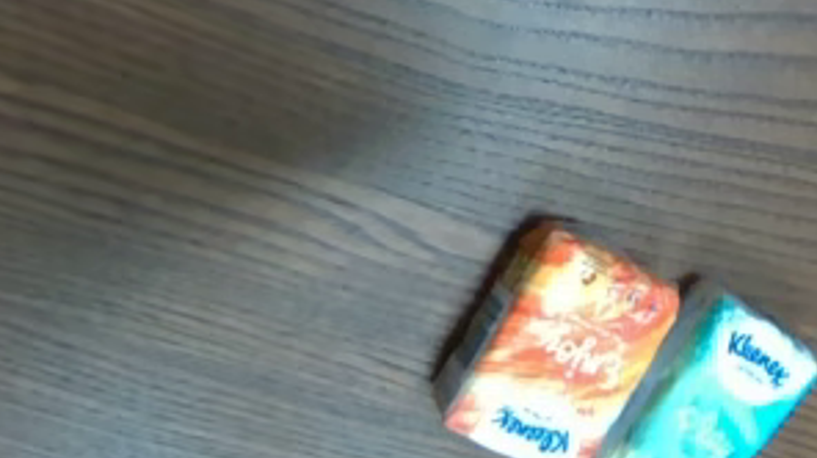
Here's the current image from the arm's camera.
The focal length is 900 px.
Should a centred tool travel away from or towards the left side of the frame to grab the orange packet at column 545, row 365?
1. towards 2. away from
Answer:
2
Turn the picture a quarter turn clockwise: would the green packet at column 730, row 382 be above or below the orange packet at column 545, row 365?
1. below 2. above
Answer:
1
